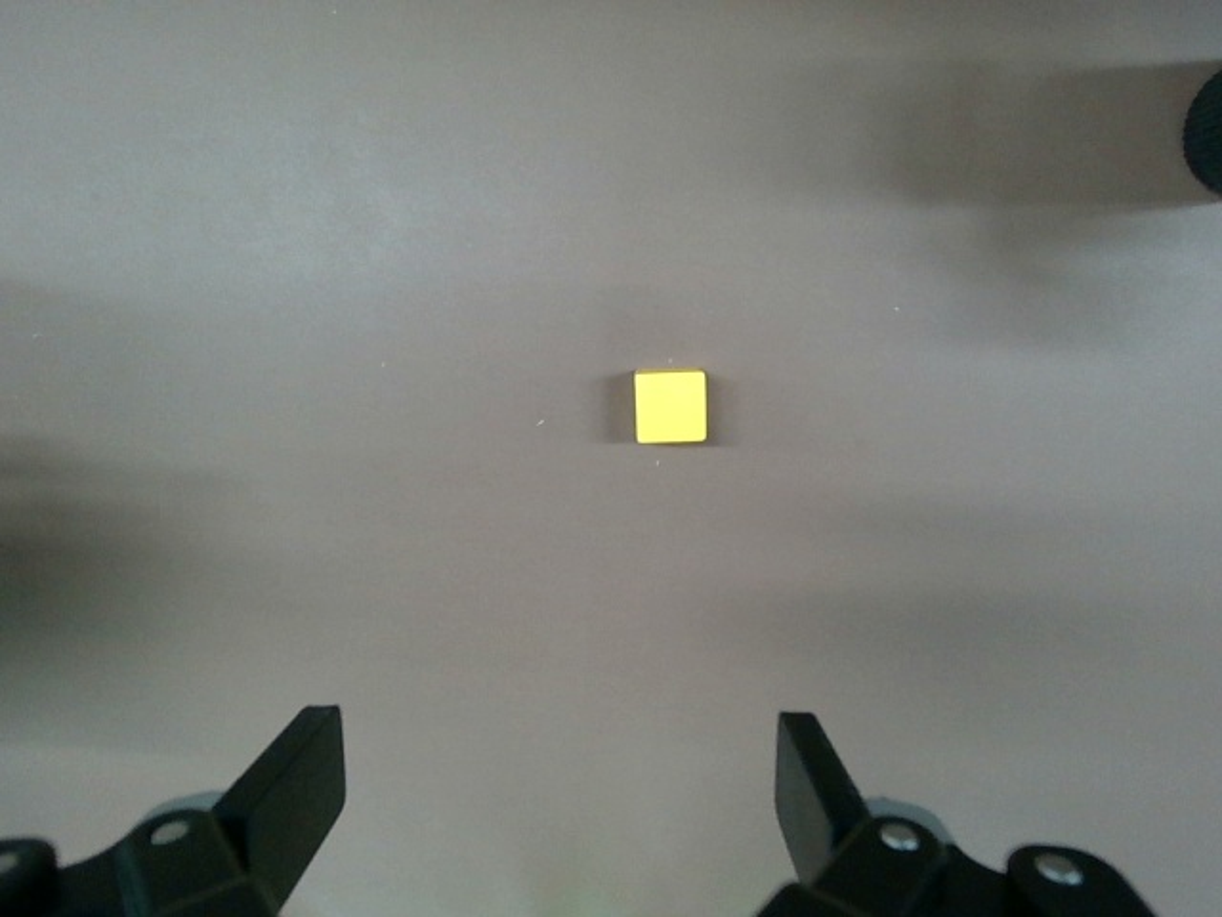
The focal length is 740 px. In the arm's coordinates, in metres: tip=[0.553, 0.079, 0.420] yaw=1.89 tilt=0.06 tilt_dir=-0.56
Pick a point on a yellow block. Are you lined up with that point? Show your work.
Yellow block: pixel (673, 396)
Where the gripper would land: (622, 454)
Offset right in the image: about 0.038 m
Offset up in the image: about 0.048 m
Image right, in the arm's axes = (cos(yaw), sin(yaw)) = (cos(1.89), sin(1.89)) = (-0.314, 0.949)
Image up, in the arm's axes = (-sin(yaw), cos(yaw)) = (-0.949, -0.314)
Move = offset right * image right + offset up * image up = 0.038 * (-0.314, 0.949) + 0.048 * (-0.949, -0.314) = (-0.057, 0.021) m
Goal = tip + move = (0.553, 0.079) + (-0.057, 0.021) = (0.496, 0.100) m
Length of the move = sqrt((-0.057)^2 + 0.021^2) = 0.061 m
Lined up (within 0.02 m)? 0.061 >= 0.02, so no
